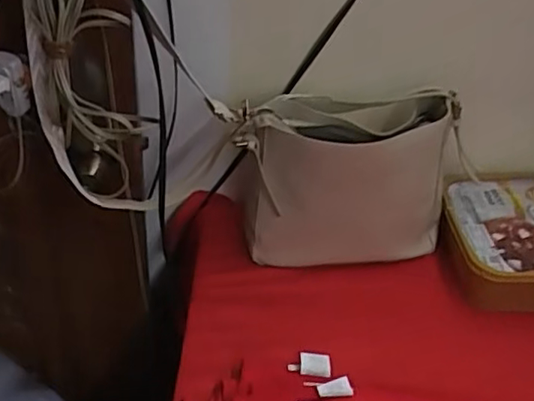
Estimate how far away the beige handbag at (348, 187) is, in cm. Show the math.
Opposite edges: (242, 169), (472, 170)
Physical span ≈ 30.3 cm
Span in pixels = √((472 - 242)² + (170 - 169)²) = 230 px
Focal length ≈ 600 px
Depth = focal length · physical span / span in pixels = 600 · 30.3 / 230 = 79.0 cm
